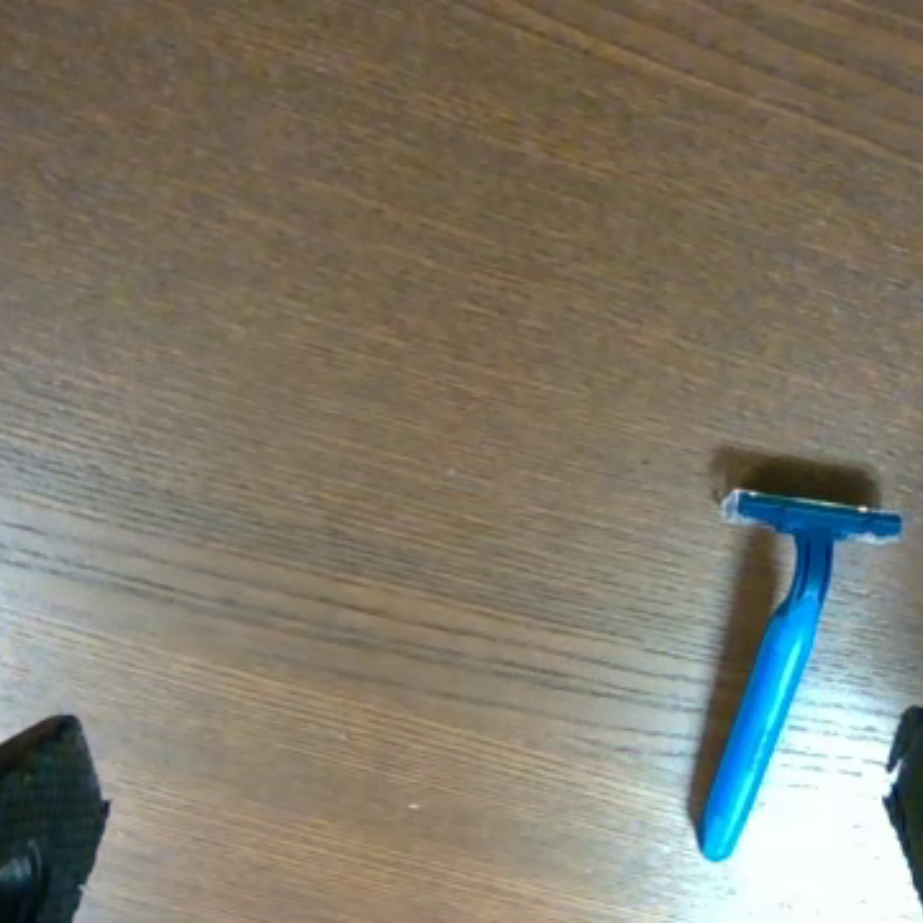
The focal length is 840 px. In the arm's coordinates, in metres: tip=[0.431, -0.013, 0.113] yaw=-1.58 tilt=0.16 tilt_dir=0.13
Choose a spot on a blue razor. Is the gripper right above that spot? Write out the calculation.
Blue razor: pixel (824, 524)
Spot straight below the gripper: (512, 454)
Gap right in the image ~ 0.077 m
Gap up in the image ~ -0.013 m
Image right, in the arm's axes = (cos(yaw), sin(yaw)) = (cos(-1.58), sin(-1.58)) = (-0.009, -1.000)
Image up, in the arm's axes = (-sin(yaw), cos(yaw)) = (1.000, -0.009)
Move = gap right * image right + gap up * image up = 0.077 * (-0.009, -1.000) + (-0.013) * (1.000, -0.009) = (-0.014, -0.077) m
Goal = tip + move = (0.431, -0.013) + (-0.014, -0.077) = (0.417, -0.090) m
Length of the move = sqrt((-0.014)**2 + (-0.077)**2) = 0.078 m
Lined up (within 0.02 m)? 0.078 >= 0.02, so no
